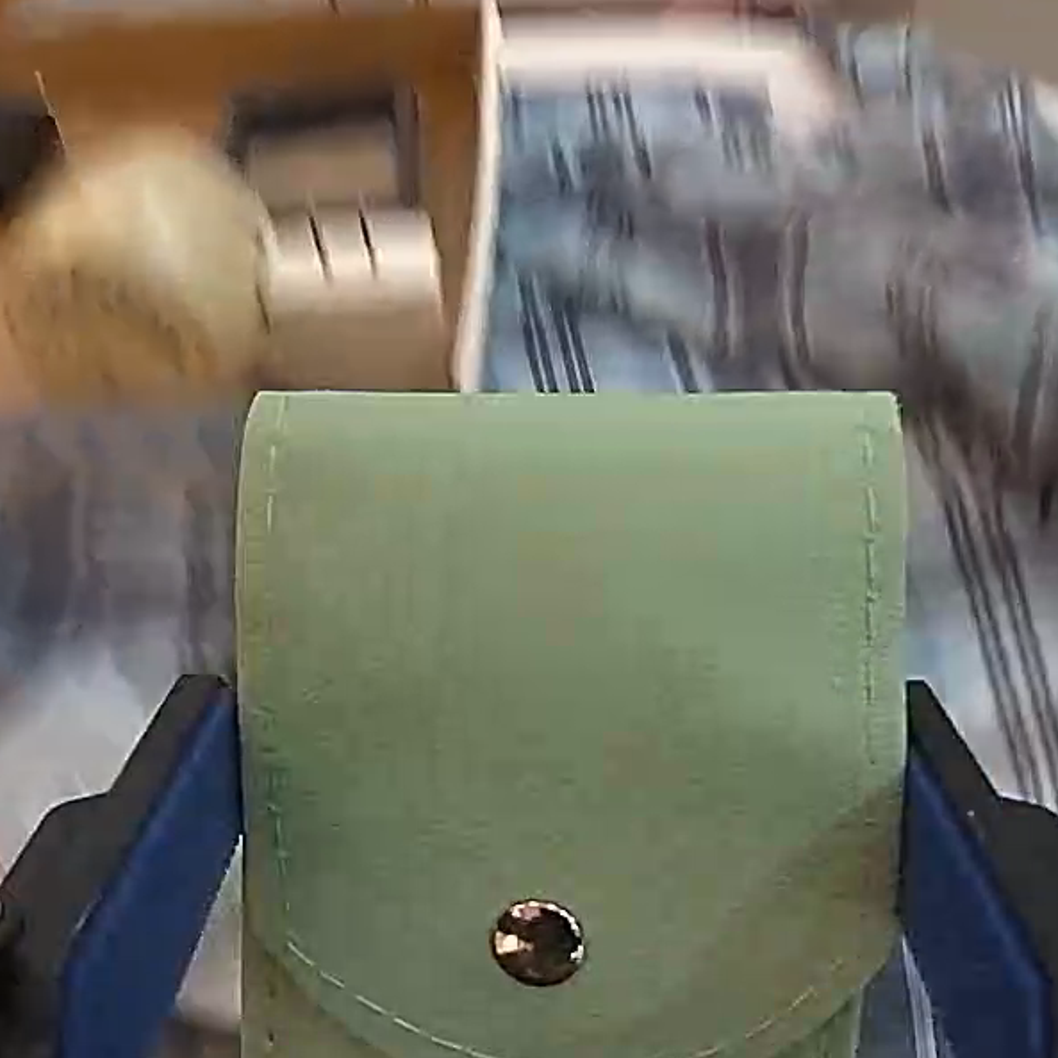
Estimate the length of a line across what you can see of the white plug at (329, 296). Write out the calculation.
Actual span ≈ 4.6 cm
Endpoints: (264, 296), (443, 296)
Span in the image = 443 − 264 = 179 px
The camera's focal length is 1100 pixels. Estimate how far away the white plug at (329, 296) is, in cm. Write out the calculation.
Distance = focal length × actual span / span in the image = 1100 × 4.6 / 179 = 28.3 cm
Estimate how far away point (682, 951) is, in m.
0.098
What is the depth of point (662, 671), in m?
0.103
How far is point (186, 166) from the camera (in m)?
0.273
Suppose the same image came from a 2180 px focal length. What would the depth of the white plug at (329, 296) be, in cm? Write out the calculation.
Distance = focal length × actual span / span in the image = 2180 × 4.6 / 179 = 56.0 cm
